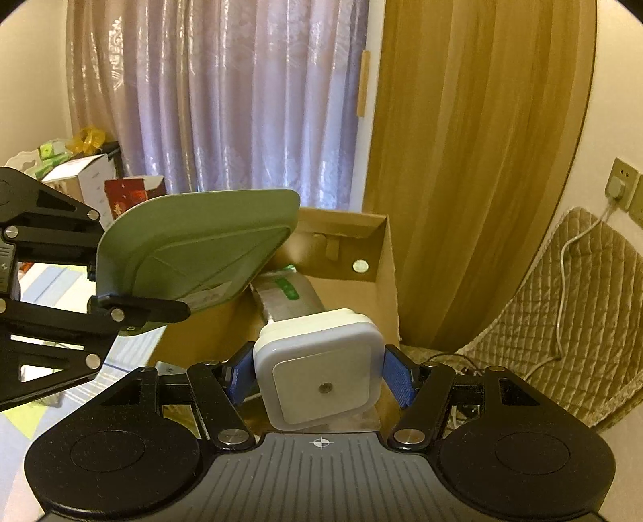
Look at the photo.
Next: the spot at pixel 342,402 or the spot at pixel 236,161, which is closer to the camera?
Pretty sure it's the spot at pixel 342,402.

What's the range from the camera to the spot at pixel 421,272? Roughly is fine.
Looks like 74 cm.

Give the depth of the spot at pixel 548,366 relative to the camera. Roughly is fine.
The spot at pixel 548,366 sits about 46 cm away.

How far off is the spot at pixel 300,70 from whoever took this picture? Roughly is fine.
Estimated at 111 cm.

